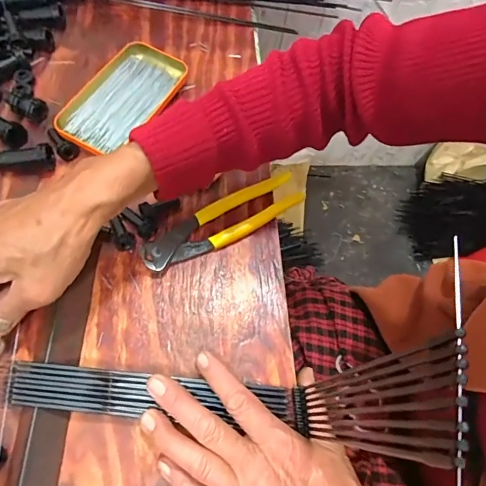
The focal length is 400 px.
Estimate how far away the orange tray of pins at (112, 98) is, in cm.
41.1
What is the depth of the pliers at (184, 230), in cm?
36.9
